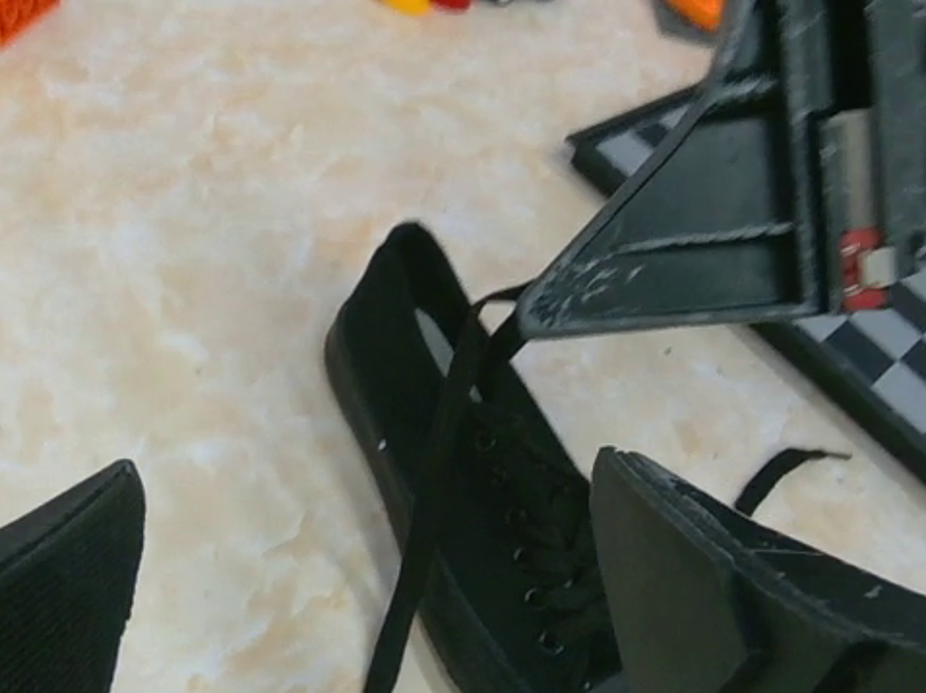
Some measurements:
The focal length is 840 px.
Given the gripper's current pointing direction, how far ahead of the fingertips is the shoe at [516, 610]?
Along where the gripper points, the separation between its tips and the shoe at [516, 610] is 5.0 cm.
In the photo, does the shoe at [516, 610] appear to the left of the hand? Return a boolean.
false
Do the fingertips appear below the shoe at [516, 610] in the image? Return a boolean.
False.
